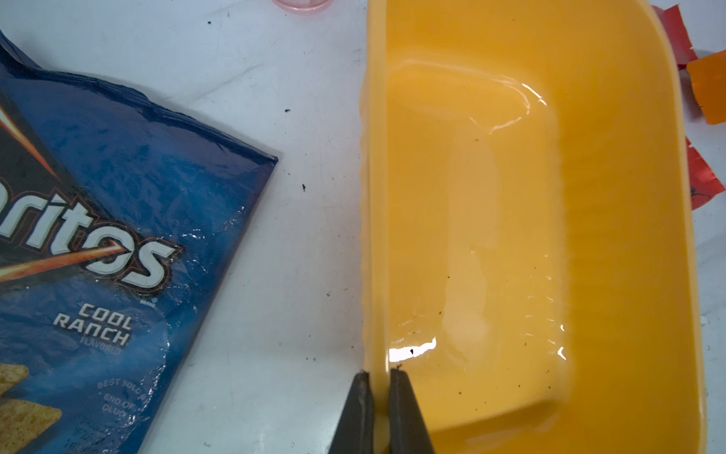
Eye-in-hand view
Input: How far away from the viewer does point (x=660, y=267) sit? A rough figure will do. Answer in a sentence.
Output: It's roughly 139 millimeters from the lens.
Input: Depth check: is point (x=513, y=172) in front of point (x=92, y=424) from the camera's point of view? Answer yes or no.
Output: No
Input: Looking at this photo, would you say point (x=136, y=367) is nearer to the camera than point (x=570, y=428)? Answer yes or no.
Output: Yes
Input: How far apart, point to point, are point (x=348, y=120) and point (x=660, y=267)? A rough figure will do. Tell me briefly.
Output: Approximately 191 millimeters.
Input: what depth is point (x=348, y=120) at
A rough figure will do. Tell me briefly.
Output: 187 millimeters, roughly.
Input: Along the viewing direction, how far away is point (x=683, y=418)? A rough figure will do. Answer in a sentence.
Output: It's 129 millimeters away.
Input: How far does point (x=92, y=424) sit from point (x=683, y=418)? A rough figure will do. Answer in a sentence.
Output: It comes to 285 millimeters.
